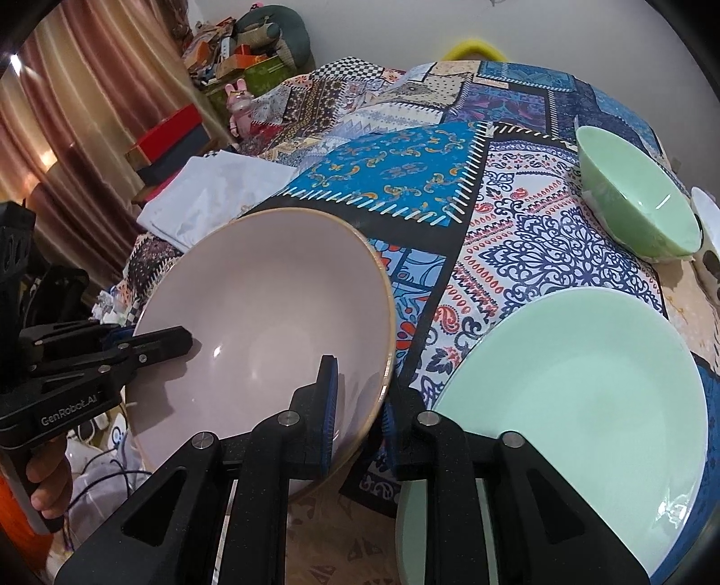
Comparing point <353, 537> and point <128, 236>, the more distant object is point <128, 236>.
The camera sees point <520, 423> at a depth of 10.0 cm.
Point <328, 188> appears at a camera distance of 23.8 cm.
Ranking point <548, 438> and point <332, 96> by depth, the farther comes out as point <332, 96>.
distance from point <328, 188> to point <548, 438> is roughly 24.7 cm
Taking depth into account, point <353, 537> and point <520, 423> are 9.4 cm apart.
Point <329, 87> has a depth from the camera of 68.3 cm.
